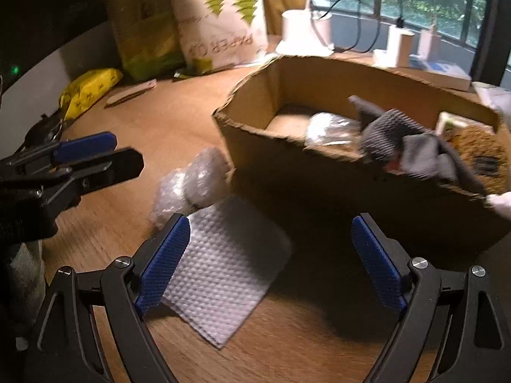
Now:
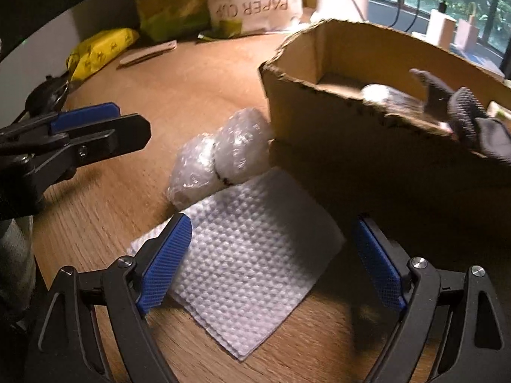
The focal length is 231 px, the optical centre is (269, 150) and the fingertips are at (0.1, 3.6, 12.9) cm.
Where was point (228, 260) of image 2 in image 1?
[202, 267]
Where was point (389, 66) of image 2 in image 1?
[338, 93]
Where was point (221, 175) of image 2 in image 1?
[191, 201]
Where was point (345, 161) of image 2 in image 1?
[291, 185]
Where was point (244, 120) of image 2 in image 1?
[206, 157]
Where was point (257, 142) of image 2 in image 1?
[216, 175]
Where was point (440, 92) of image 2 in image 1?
[370, 117]
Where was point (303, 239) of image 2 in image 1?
[259, 248]
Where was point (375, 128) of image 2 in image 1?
[305, 158]
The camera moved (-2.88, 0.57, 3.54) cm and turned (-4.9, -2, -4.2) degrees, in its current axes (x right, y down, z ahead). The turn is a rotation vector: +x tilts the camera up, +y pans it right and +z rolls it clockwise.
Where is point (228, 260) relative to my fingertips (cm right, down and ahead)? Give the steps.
Same point in image 1: (202, 267)
Lens distortion: too large to triangulate
Depth ≈ 11.3 cm
Right of the camera ≈ -2.2 cm
Down from the camera ≈ 5.9 cm
Offset = (right, down, depth) - fingertips = (-2.2, 5.9, 11.3) - (0.1, 3.6, 12.9) = (-2.3, 2.3, -1.6) cm
Would closing now pinch that exact spot? maybe
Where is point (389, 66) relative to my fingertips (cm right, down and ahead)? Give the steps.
Same point in image 1: (338, 93)
Lens distortion: too large to triangulate
Depth ≈ 19.5 cm
Right of the camera ≈ 11.8 cm
Down from the camera ≈ -8.4 cm
Offset = (right, down, depth) - fingertips = (11.8, -8.4, 19.5) - (0.1, 3.6, 12.9) = (11.7, -12.0, 6.6) cm
Would closing now pinch that exact spot? no
